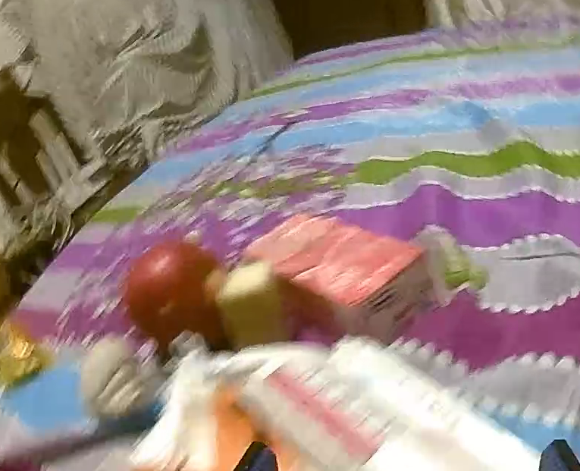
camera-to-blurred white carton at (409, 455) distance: 0.125 meters
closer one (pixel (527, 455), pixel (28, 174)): Pixel (527, 455)
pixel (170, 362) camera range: 0.276 meters
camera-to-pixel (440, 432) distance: 0.140 meters
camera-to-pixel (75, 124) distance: 1.444 meters
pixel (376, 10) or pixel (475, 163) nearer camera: Pixel (475, 163)
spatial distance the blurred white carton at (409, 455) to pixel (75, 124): 1.600 meters
